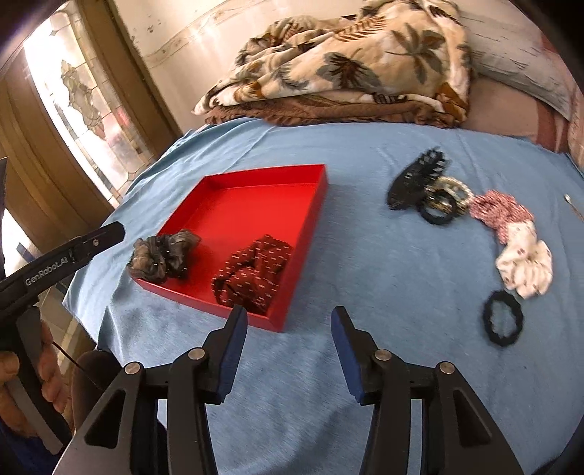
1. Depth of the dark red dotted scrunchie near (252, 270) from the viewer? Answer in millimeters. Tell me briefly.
The dark red dotted scrunchie near (252, 270) has a depth from the camera of 202 mm.
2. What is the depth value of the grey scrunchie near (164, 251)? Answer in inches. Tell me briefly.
From the viewpoint of this photo, the grey scrunchie near (164, 251) is 10.1 in away.
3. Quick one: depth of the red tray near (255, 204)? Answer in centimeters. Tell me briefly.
Measured from the camera, the red tray near (255, 204) is 33.7 cm away.
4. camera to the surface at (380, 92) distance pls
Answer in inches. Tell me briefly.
The estimated depth of the surface at (380, 92) from the camera is 15.2 in.
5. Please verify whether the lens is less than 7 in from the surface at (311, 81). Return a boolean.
false
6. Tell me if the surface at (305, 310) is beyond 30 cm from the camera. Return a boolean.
false
